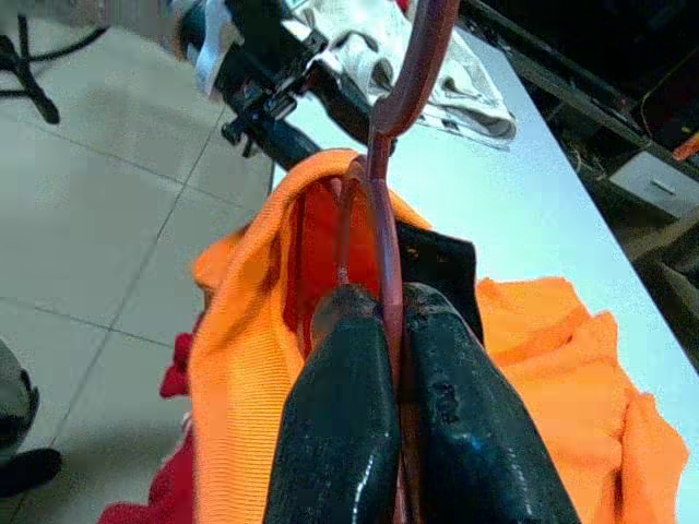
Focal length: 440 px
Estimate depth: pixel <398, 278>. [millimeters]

83 mm

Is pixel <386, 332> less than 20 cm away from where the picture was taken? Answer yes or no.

Yes

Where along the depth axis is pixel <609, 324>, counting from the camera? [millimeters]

577 mm

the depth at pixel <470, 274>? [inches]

6.7 in

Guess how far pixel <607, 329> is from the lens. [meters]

0.570 m

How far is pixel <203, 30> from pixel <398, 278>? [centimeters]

22.5 cm

